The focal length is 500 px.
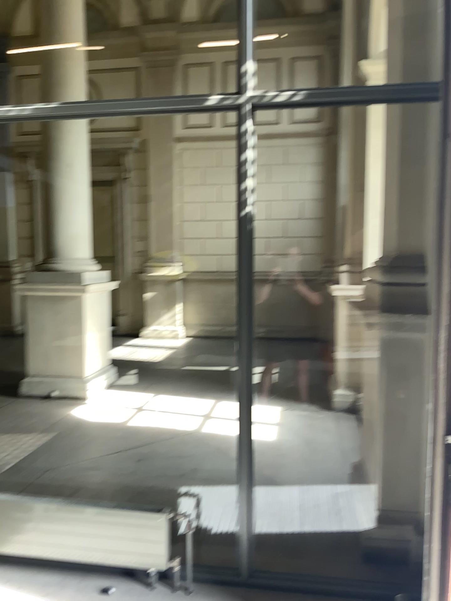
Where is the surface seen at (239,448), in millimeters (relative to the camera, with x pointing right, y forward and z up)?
(100, 3330, -1028)

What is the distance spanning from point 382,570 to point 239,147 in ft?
7.14

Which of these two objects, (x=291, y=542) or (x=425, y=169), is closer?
(x=425, y=169)

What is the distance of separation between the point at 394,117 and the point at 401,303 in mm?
1158

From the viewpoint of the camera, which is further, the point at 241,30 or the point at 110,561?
the point at 110,561

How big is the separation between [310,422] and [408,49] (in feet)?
11.0

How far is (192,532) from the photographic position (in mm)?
2902

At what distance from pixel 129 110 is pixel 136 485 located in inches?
97.5

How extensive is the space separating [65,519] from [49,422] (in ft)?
7.91

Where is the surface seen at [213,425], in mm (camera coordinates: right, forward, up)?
(-101, 4680, -1226)

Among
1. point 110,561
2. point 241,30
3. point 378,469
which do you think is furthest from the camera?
point 378,469

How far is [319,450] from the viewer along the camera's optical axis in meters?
4.09

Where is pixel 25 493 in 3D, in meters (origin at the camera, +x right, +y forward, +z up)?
(-1.36, 3.42, -1.36)

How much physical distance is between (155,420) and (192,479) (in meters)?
1.31

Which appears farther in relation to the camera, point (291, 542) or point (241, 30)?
point (291, 542)

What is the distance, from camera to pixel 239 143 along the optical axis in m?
2.32

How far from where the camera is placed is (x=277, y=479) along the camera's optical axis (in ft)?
11.7

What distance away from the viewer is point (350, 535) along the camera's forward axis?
2838 mm

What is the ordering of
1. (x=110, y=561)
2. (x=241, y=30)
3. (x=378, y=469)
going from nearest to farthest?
1. (x=241, y=30)
2. (x=110, y=561)
3. (x=378, y=469)

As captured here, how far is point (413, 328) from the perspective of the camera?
2574mm

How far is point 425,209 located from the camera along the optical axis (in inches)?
99.3

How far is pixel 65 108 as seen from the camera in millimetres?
2400

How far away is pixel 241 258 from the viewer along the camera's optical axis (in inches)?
94.3
